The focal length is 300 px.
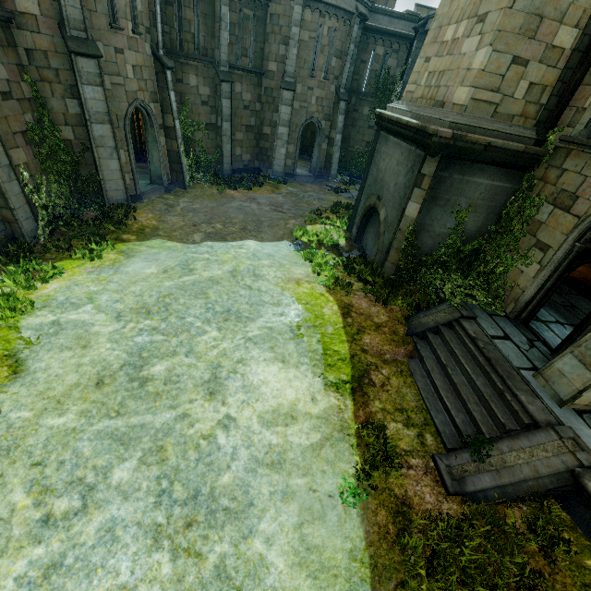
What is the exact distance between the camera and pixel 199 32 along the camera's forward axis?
49.3 ft

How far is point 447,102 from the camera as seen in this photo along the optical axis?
809 centimetres

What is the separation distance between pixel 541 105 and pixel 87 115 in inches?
564

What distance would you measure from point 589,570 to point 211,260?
1041cm

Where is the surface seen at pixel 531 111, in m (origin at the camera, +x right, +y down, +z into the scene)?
(6.10, -4.76, 7.64)

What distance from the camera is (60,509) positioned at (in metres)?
4.16

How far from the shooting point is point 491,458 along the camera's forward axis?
554cm

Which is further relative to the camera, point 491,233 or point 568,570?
point 491,233

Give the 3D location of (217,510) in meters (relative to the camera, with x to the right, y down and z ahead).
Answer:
(-1.21, 3.33, 4.59)

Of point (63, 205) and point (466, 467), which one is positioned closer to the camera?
point (466, 467)

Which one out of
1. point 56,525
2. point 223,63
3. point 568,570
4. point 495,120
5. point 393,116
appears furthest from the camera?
point 223,63

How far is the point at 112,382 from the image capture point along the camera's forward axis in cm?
565

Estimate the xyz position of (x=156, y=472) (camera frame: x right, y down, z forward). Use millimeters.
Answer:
(-2256, 2871, 4797)

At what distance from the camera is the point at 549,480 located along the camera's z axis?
16.6ft

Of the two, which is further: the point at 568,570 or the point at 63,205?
the point at 63,205

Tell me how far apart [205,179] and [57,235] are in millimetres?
8502

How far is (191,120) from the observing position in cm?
1658

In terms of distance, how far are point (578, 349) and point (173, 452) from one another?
26.2ft

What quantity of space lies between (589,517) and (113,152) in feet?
54.9

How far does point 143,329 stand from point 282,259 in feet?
17.7

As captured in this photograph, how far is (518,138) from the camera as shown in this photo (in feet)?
25.2

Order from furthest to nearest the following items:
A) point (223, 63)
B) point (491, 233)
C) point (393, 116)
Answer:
point (223, 63)
point (393, 116)
point (491, 233)

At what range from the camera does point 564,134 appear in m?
7.46
